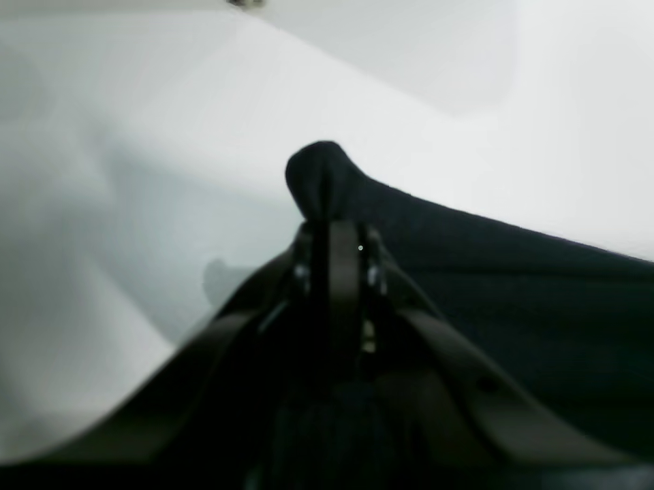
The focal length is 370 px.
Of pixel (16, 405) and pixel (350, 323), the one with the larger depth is pixel (16, 405).
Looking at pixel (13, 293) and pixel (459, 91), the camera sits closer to pixel (13, 293).
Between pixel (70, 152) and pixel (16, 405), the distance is 143 millimeters.
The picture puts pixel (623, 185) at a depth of 230 millimeters.
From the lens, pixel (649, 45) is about 258 millimeters away.
